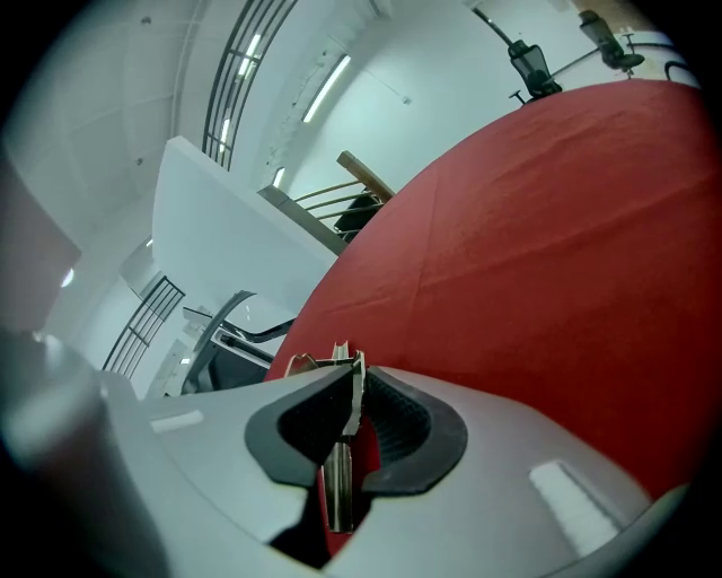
Prompt: Which one is more distant from the lens: the spot at pixel (293, 178) or the spot at pixel (220, 248)?
Response: The spot at pixel (293, 178)

Prompt: What's the additional depth of the spot at pixel (425, 145) compared with the spot at pixel (244, 198)? Roughly is fine.
Response: About 1.6 meters

Prompt: Say the depth of the spot at pixel (279, 139). Roughly is fine.
Response: About 2.2 meters

Prompt: Of the spot at pixel (267, 259) and the spot at pixel (256, 176), which sits deeper in the scene?
Response: The spot at pixel (256, 176)

